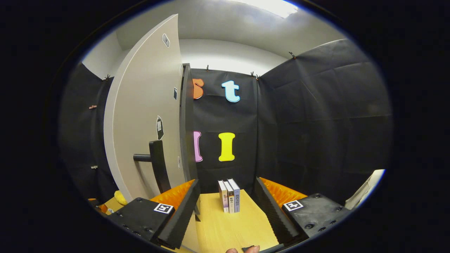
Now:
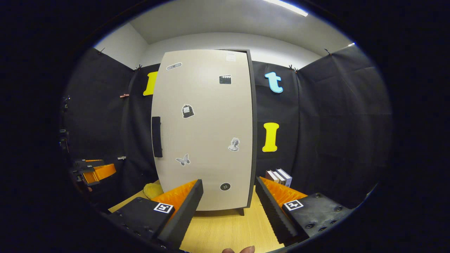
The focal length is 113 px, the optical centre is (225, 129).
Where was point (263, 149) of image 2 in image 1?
[220, 159]
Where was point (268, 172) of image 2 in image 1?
[219, 182]
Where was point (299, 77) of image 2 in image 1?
[260, 84]
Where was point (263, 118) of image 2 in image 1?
[218, 128]
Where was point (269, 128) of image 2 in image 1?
[224, 138]
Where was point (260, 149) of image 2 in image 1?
[216, 159]
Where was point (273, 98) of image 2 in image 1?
[229, 108]
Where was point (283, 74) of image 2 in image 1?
[243, 82]
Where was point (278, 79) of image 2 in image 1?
[236, 88]
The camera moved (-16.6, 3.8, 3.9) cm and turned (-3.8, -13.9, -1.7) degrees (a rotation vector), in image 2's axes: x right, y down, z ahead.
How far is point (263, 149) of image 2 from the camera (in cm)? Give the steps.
Match in image 1: (220, 159)
Lens distortion: too large to triangulate
Depth by eye: about 98.3 cm
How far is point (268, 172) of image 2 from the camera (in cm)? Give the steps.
Match in image 1: (219, 182)
Lens distortion: too large to triangulate
Depth by eye: about 63.5 cm
